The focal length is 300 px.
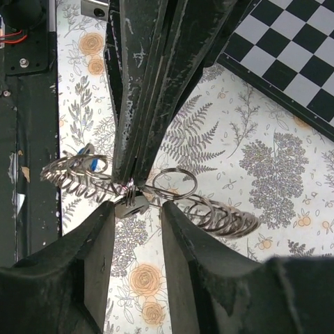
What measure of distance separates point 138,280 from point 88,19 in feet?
1.319

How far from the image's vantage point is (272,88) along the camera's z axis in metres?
0.423

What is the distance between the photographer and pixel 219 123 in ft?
1.424

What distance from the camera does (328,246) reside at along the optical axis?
0.399 meters

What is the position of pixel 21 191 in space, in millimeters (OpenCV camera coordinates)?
(-207, 35, 411)

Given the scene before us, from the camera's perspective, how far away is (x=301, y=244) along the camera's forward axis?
1.312 feet

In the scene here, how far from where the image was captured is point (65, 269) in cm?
6.5

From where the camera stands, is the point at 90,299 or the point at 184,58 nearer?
the point at 90,299

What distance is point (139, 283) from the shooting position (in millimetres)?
388

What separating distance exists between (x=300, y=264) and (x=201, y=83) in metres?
0.436

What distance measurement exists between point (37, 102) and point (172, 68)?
1.278 feet

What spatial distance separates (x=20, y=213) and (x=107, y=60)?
0.327m

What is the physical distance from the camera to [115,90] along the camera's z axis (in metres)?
0.151

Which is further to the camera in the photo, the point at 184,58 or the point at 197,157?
the point at 197,157

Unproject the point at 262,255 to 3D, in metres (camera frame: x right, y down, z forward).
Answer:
(0.122, 0.114, 0.397)

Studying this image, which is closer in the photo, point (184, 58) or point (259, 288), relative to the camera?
point (259, 288)

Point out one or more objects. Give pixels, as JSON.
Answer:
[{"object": "blue key", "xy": [92, 165]}, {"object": "small plain ring", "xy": [174, 182]}, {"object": "coil", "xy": [220, 214]}]

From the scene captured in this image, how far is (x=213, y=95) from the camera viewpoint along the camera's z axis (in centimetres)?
44.3
